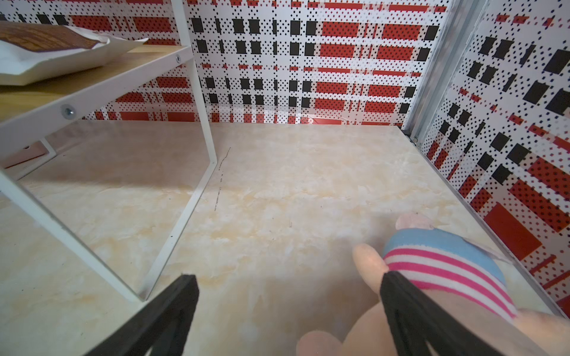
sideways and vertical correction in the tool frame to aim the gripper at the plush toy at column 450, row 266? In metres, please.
0.106 metres right, then 0.021 metres down.

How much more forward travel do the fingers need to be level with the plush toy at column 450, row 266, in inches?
1.2 inches.

